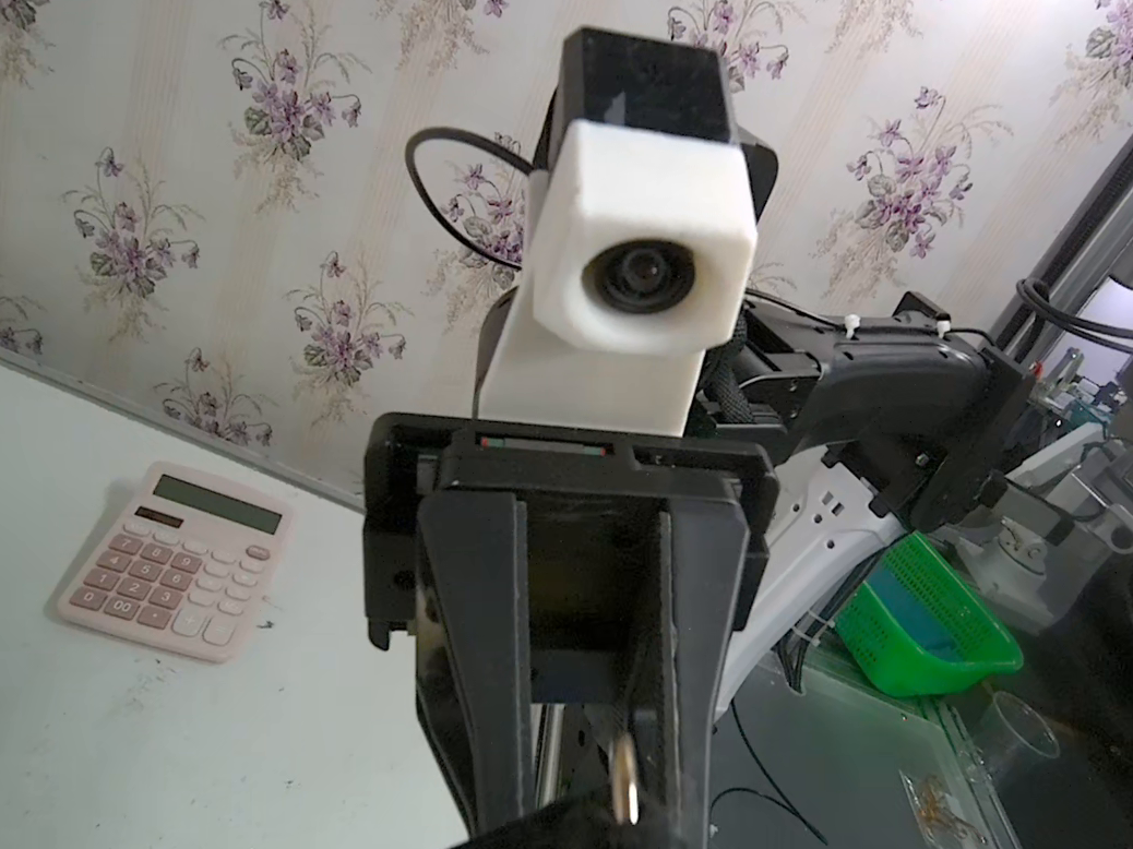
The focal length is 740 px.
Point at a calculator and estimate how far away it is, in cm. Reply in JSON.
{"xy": [174, 574], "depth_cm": 56.0}
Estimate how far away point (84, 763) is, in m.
0.450
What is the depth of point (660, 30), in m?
0.651
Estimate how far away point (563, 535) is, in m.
0.170
